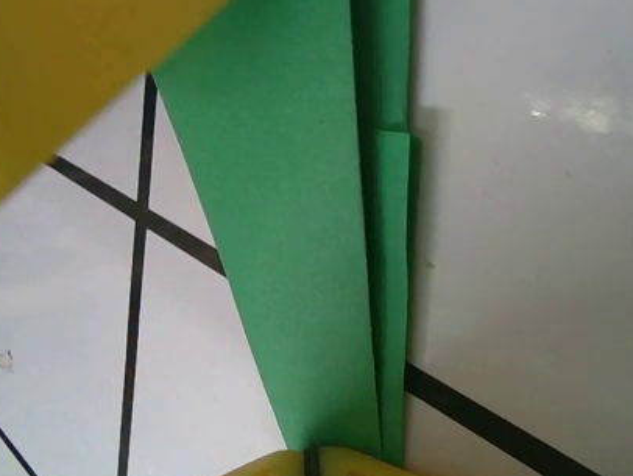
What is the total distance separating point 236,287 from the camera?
0.319ft

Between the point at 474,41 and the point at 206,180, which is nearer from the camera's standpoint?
the point at 474,41

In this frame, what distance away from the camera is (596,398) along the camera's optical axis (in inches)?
2.58

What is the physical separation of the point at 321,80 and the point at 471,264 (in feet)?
0.096

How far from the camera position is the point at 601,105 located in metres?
0.061

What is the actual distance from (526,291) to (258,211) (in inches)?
1.56

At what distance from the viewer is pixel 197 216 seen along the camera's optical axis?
0.107 meters

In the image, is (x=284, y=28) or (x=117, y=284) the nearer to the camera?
(x=284, y=28)

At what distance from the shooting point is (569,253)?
0.065m

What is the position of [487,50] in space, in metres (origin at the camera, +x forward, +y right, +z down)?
(0.068, 0.019, -0.020)

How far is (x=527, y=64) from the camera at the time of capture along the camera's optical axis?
0.065 metres

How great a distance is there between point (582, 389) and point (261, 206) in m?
0.048

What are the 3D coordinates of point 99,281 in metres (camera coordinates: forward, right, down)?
(0.134, -0.048, 0.010)

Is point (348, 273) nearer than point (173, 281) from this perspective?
Yes

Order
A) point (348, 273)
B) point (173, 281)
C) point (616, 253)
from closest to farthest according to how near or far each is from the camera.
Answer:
point (616, 253), point (348, 273), point (173, 281)

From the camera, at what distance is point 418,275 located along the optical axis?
78 mm

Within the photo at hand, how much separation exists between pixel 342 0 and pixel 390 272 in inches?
1.32

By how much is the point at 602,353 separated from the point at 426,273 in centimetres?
2.2

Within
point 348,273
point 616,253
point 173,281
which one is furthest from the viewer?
point 173,281

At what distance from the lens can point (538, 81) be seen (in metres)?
0.065

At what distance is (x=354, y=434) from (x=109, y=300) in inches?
2.69

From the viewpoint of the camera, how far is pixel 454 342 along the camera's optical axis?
76mm

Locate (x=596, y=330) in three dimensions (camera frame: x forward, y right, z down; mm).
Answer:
(64, 29, 10)
